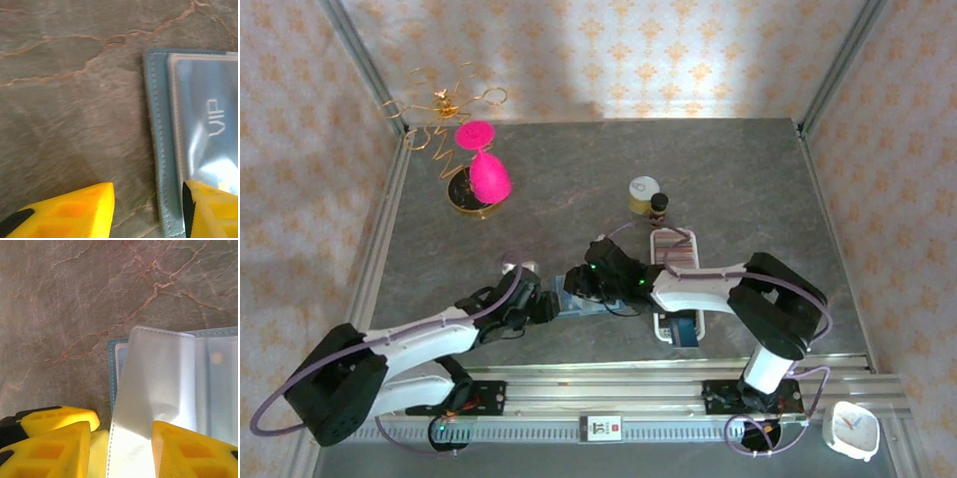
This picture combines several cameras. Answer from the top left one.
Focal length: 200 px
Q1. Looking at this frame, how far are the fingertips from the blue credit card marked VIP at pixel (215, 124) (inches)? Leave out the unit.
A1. 2.2

